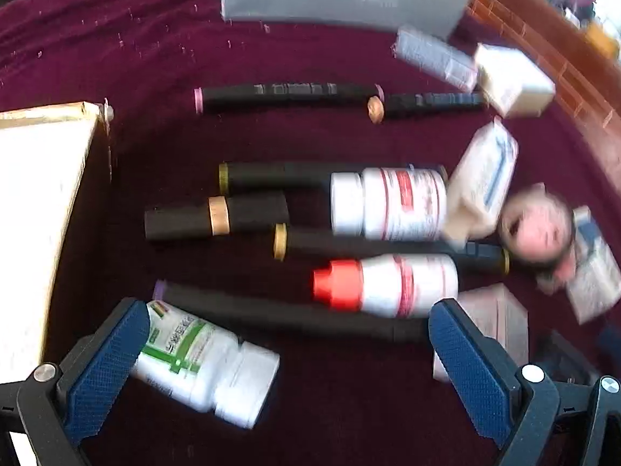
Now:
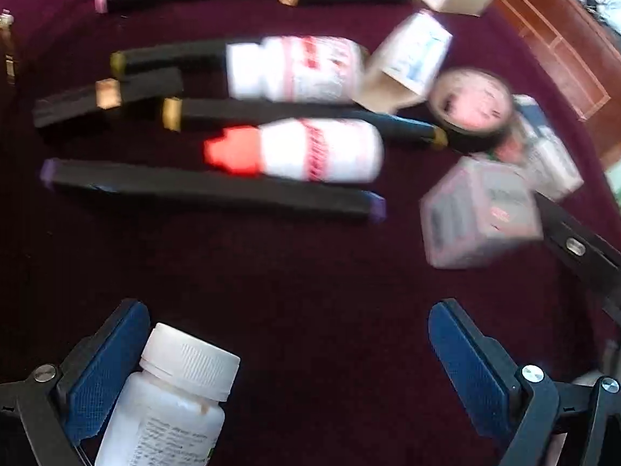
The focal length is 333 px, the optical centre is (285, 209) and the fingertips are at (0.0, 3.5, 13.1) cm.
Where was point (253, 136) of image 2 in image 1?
[354, 272]
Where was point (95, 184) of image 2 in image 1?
[207, 309]
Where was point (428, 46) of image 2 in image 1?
[500, 164]
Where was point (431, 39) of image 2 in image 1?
[502, 155]
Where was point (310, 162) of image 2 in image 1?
[402, 300]
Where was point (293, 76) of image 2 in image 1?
[387, 212]
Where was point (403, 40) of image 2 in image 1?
[479, 159]
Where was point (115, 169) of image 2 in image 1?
[225, 296]
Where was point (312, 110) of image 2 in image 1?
[404, 247]
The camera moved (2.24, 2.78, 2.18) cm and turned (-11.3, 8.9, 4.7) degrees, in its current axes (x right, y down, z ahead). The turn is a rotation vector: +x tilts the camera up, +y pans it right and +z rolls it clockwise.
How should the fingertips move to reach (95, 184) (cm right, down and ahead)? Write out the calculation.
Match in image 1: (207, 309)
Lens distortion: too large to triangulate
Depth ≈ 11.7 cm
Right of the camera ≈ -7.6 cm
Down from the camera ≈ -1.0 cm
From the fingertips = (right, down, depth) - fingertips = (-7.6, -1.0, 11.7) - (0.0, 3.5, 13.1) = (-7.6, -4.5, -1.4) cm
Would closing now pinch that exact spot? no
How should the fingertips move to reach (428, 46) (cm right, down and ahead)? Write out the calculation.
Match in image 1: (500, 164)
Lens distortion: too large to triangulate
Depth ≈ 20.5 cm
Right of the camera ≈ 10.4 cm
Down from the camera ≈ -11.8 cm
From the fingertips = (right, down, depth) - fingertips = (10.4, -11.8, 20.5) - (0.0, 3.5, 13.1) = (10.4, -15.3, 7.4) cm
Would closing now pinch that exact spot? no
